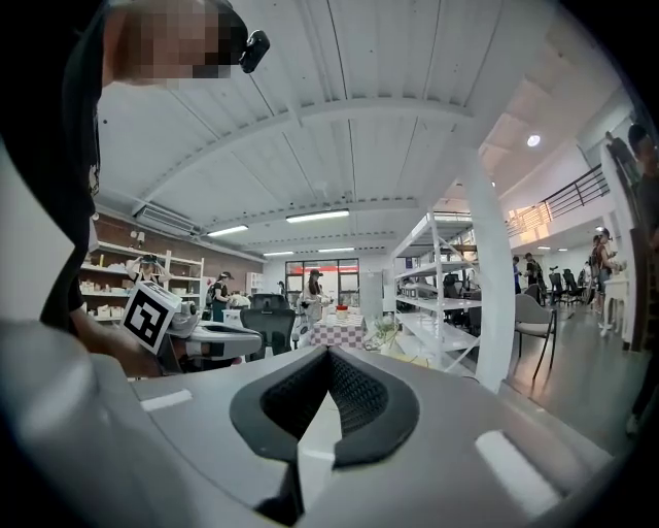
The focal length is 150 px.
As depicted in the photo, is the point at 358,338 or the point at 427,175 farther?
the point at 427,175

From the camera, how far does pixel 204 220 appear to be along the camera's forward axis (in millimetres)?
3175

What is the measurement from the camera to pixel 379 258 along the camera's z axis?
210.30 inches

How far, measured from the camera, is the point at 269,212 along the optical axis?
3.220m

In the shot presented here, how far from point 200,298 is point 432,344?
482.4 centimetres

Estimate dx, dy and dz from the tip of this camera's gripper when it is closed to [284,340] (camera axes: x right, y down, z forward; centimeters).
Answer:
(-43.7, 68.6, 134.0)

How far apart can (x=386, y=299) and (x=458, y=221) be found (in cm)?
466.2

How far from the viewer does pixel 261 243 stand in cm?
481.9

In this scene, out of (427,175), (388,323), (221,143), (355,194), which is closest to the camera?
(388,323)

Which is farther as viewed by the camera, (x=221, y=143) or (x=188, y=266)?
(x=188, y=266)

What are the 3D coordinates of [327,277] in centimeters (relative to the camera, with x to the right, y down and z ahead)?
(-3.4, 35.1, 501.6)

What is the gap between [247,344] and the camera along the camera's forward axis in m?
0.198

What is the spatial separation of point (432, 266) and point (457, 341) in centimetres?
86.5

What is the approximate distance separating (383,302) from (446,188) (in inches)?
177.86

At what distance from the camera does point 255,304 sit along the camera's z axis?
135.2 centimetres

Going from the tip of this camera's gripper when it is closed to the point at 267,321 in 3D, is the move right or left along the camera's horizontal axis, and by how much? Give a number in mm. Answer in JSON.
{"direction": "left", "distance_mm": 574}

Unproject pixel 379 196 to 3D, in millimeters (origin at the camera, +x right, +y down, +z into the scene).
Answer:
(948, -1329, 2700)

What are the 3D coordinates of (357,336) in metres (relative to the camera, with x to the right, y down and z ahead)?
(0.349, 0.841, 1.775)

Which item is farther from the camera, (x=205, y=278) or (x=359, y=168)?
(x=205, y=278)

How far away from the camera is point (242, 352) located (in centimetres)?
19.1

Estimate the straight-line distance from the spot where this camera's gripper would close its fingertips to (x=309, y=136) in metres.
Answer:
2.059

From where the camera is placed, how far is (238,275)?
16.568ft

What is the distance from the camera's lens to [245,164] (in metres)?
1.769

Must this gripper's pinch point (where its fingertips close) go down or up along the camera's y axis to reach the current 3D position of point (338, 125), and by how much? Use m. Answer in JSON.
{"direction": "up", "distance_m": 1.568}

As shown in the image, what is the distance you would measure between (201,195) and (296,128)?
231.8 centimetres

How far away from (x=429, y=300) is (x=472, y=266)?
2.758ft

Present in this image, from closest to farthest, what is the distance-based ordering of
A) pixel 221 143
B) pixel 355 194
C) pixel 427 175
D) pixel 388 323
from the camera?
1. pixel 388 323
2. pixel 221 143
3. pixel 427 175
4. pixel 355 194
